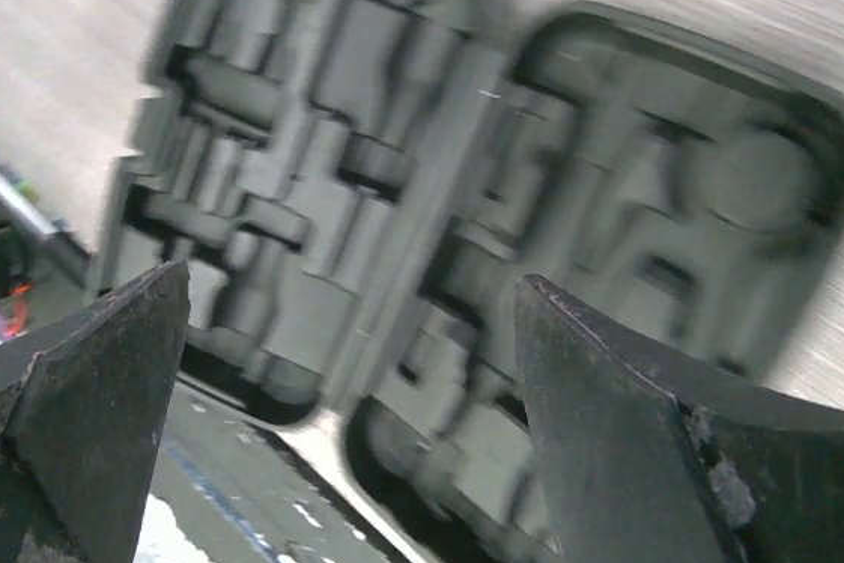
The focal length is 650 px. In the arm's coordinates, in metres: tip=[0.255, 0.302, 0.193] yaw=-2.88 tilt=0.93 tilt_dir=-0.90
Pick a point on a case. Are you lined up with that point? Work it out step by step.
Case: at (376, 166)
Going straight down, the gripper lands at: (527, 230)
Error right in the picture ~ -0.073 m
Error up in the picture ~ 0.029 m
Picture right, in the arm's axes = (cos(yaw), sin(yaw)) = (cos(-2.88), sin(-2.88)) = (-0.966, -0.259)
Picture up, in the arm's axes = (-sin(yaw), cos(yaw)) = (0.259, -0.966)
Move = error right * picture right + error up * picture up = -0.073 * (-0.966, -0.259) + 0.029 * (0.259, -0.966) = (0.078, -0.009) m
Goal = tip + move = (0.255, 0.302) + (0.078, -0.009) = (0.333, 0.293) m
Length of the move = sqrt(0.078**2 + (-0.009)**2) = 0.079 m
Lined up (within 0.02 m)? 0.079 >= 0.02, so no
